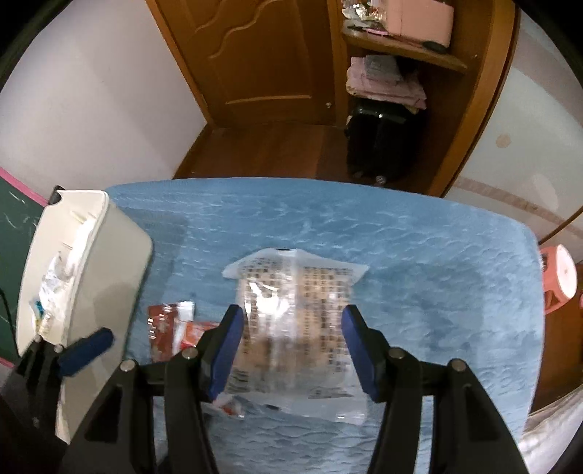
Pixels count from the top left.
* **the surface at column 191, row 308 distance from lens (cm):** 17
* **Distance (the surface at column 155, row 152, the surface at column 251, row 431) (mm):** 1234
